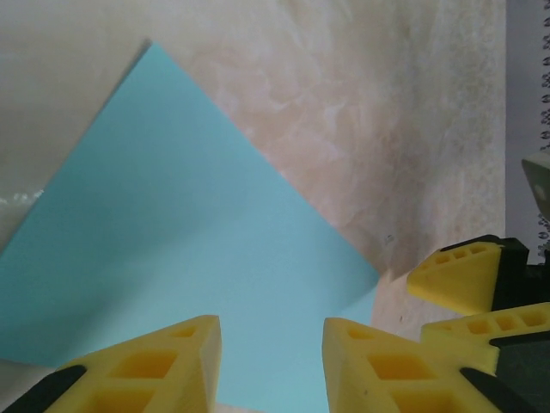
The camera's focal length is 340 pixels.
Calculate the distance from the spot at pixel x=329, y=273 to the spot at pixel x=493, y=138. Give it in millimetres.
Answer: 424 millimetres.
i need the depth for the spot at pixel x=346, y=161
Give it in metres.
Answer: 0.194 metres.
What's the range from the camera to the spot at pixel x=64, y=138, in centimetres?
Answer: 9.0 centimetres.
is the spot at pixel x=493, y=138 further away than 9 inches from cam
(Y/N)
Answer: Y.
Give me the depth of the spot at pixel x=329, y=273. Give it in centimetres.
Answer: 18.6 centimetres.
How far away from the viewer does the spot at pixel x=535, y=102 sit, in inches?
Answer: 22.4 inches.
